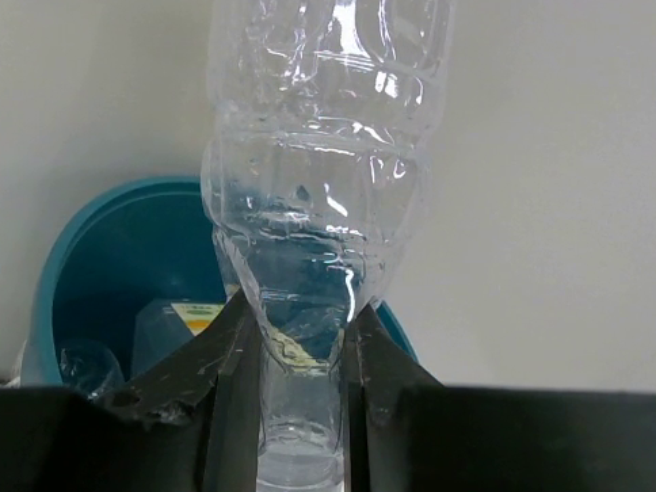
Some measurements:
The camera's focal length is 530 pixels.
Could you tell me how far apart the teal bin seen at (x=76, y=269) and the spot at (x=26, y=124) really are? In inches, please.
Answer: 3.6 inches
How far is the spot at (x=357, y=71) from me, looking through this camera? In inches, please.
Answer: 7.3 inches
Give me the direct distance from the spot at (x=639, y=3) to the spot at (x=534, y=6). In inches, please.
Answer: 2.6 inches
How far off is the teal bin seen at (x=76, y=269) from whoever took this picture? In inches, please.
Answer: 10.7 inches
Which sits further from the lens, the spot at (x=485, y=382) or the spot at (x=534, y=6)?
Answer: The spot at (x=485, y=382)
